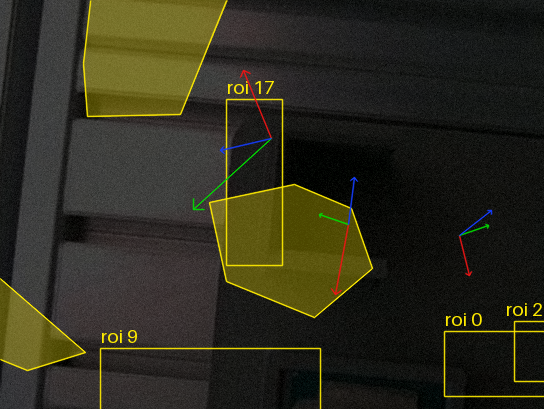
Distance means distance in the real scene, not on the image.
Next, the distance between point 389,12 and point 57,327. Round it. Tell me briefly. 15 centimeters or so.
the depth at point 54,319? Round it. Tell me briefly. Looks like 21 centimeters.
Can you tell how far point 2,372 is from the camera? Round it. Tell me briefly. Depth: 22 centimeters.
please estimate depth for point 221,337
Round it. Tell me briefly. Depth: 20 centimeters.
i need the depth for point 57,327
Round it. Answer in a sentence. I'd estimate 21 centimeters.
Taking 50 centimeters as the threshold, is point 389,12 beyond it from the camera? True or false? False
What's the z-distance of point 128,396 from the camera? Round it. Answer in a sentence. Point 128,396 sits about 21 centimeters away.
